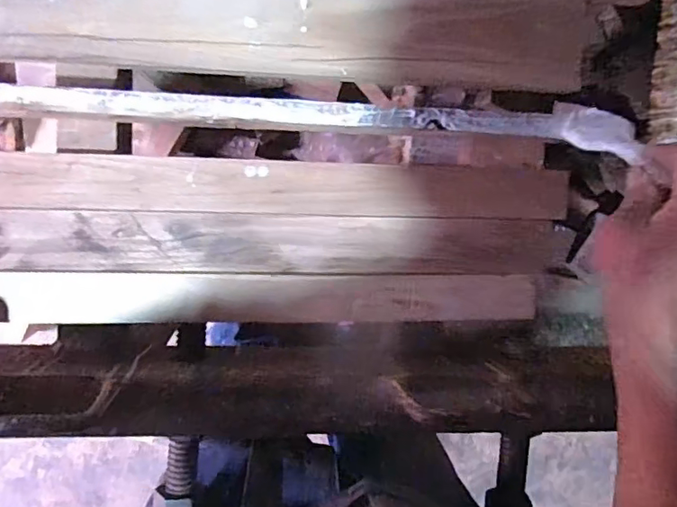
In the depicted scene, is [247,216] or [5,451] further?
[5,451]

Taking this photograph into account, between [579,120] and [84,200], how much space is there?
1.432 feet

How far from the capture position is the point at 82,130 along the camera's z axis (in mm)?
484

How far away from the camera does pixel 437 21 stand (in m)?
0.51

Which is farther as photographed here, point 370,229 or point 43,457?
point 43,457

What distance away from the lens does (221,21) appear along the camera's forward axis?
18.15 inches

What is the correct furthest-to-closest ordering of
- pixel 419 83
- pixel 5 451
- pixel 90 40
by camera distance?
1. pixel 5 451
2. pixel 419 83
3. pixel 90 40

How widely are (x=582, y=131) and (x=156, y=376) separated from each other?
1.365 ft

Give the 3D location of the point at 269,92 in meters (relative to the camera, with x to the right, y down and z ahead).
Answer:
(-0.129, -0.302, 1.023)

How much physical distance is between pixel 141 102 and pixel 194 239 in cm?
12.4

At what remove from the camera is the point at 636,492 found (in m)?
0.36

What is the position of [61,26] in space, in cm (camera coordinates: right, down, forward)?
(-23.0, -18.8, 45.1)

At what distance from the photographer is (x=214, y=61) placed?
0.48m

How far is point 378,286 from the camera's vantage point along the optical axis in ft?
1.73

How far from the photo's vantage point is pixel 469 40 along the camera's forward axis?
0.52 m

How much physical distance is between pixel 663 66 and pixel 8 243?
2.283ft

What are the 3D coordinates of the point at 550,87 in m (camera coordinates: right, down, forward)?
(0.201, -0.158, 0.526)

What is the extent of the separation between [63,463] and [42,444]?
6.4cm

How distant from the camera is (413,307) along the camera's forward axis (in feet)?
1.73

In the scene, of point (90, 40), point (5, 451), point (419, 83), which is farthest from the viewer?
point (5, 451)

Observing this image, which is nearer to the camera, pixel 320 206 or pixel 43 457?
pixel 320 206

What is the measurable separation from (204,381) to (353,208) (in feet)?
0.68

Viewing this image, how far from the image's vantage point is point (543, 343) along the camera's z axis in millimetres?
522
